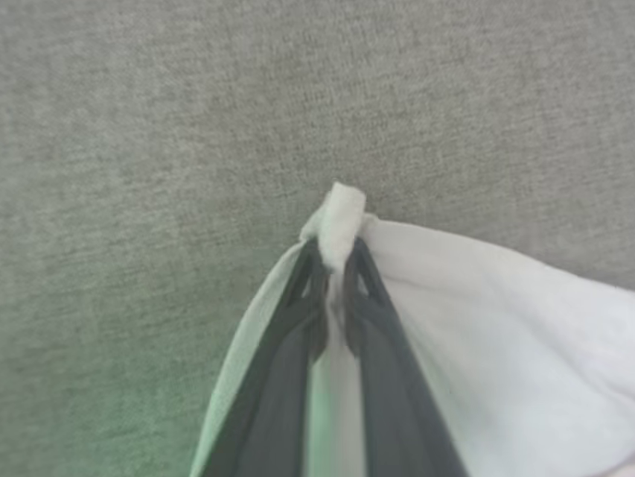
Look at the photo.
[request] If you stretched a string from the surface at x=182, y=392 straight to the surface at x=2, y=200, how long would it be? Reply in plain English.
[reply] The surface at x=182, y=392 and the surface at x=2, y=200 are 6.0 cm apart.
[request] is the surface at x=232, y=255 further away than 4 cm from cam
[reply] Yes.
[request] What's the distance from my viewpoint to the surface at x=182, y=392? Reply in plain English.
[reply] The photo places the surface at x=182, y=392 at a depth of 9.1 cm.
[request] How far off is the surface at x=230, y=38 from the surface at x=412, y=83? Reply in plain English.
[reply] Straight-line distance, the surface at x=412, y=83 to the surface at x=230, y=38: 4.4 cm.
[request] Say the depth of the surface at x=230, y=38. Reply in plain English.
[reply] The depth of the surface at x=230, y=38 is 8.4 cm.
